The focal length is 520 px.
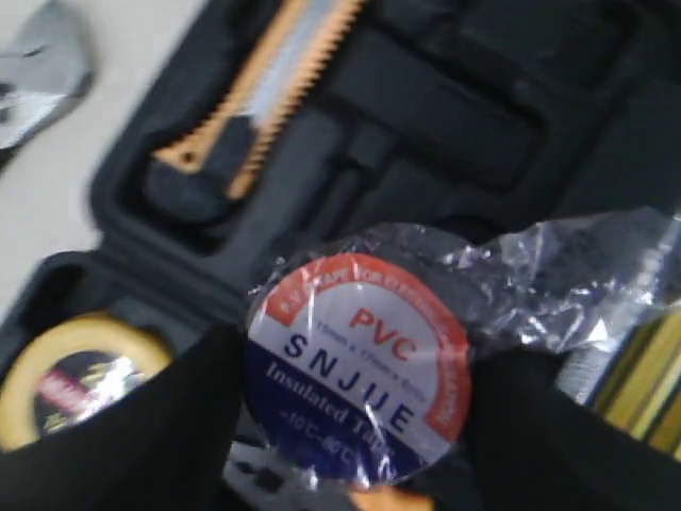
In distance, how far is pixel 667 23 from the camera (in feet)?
0.704

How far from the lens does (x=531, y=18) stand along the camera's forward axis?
21.3 cm

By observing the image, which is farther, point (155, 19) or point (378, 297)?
point (155, 19)

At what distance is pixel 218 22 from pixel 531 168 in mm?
137

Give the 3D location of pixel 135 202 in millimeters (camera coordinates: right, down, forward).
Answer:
(-77, -12, 201)

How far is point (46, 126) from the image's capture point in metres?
0.214

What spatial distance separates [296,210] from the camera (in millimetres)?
201

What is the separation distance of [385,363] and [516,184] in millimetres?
138

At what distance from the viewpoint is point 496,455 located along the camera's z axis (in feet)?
0.314

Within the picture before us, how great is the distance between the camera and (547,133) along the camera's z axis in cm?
21.4

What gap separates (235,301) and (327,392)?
0.351ft

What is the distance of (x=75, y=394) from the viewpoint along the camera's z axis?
0.580ft

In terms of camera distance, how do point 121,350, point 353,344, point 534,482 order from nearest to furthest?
1. point 534,482
2. point 353,344
3. point 121,350

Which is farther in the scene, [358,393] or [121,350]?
[121,350]

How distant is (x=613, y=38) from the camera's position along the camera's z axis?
0.216 meters

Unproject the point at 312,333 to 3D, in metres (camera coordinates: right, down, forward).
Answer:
(-0.005, 0.019, 0.102)

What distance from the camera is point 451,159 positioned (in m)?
0.214

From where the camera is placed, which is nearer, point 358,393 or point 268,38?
point 358,393

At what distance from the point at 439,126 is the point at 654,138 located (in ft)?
0.274

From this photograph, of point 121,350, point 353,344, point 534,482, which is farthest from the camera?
point 121,350

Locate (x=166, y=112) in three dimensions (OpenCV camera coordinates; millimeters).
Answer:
(-66, -47, 201)

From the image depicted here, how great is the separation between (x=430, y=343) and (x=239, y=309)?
10.1cm
